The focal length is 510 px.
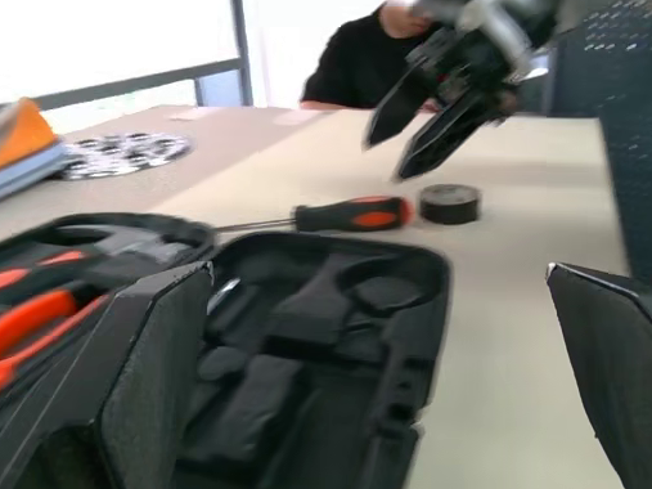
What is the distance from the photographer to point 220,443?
0.182 m

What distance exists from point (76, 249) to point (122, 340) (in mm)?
296

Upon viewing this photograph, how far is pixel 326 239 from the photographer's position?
316 millimetres

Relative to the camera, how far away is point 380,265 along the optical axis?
29.8 centimetres

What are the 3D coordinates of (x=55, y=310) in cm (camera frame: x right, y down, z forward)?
(-14.2, 3.5, 27.0)

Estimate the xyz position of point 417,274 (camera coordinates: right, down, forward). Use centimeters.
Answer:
(5.2, 1.7, 28.7)

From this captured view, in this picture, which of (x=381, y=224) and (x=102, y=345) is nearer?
(x=102, y=345)

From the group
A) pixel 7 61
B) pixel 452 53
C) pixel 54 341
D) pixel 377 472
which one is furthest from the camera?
pixel 7 61

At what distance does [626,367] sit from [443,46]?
31.0cm

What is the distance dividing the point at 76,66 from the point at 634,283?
116.4cm

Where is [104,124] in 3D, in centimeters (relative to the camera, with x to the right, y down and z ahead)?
(-35.5, -19.3, 82.9)

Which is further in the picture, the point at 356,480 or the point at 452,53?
the point at 452,53

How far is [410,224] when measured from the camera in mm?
401

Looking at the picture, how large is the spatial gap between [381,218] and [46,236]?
23.7 cm

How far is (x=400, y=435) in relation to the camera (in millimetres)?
171

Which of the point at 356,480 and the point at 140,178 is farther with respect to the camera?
the point at 140,178

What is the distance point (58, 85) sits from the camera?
3.301 feet

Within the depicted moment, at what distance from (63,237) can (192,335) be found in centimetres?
30.6

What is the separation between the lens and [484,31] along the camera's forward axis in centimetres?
32.3

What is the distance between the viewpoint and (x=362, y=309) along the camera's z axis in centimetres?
25.9

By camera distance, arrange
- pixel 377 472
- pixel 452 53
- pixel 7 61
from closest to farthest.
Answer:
pixel 377 472, pixel 452 53, pixel 7 61

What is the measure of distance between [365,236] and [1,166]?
38.4 cm

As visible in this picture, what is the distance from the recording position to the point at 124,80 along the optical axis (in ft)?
3.796
